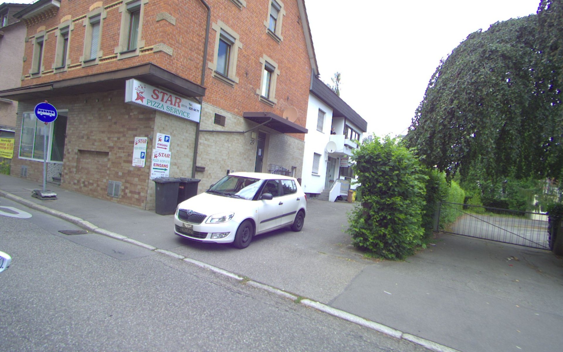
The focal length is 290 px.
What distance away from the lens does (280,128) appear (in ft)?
46.3

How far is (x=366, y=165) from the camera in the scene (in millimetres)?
6150

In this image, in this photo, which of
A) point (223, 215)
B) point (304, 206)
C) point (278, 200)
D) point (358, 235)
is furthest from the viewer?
point (304, 206)

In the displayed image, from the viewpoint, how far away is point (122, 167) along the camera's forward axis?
957cm

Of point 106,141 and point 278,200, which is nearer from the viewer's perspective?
point 278,200

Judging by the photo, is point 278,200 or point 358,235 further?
point 278,200

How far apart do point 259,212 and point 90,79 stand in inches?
294

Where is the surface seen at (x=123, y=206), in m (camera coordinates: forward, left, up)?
(9.04, 4.97, -0.70)

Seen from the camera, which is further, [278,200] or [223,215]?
[278,200]

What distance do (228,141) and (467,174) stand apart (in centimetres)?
898

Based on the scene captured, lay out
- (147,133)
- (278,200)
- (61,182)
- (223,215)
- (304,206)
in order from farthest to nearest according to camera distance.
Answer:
(61,182)
(147,133)
(304,206)
(278,200)
(223,215)

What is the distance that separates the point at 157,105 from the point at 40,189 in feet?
21.5

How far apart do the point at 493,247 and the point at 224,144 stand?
1004 centimetres

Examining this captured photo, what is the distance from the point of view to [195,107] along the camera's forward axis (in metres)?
9.89

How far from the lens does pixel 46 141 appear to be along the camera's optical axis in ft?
49.5

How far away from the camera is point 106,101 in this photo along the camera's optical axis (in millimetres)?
10253

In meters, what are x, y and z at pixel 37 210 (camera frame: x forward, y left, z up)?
(8.03, 6.80, -0.71)

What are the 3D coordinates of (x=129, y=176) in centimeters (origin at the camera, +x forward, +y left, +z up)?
(932, 493, 22)

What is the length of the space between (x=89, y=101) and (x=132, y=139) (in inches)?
127

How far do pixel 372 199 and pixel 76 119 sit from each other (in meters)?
11.5

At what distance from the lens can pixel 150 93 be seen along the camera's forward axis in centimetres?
839

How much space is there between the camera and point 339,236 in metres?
8.08

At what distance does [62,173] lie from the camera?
42.3ft
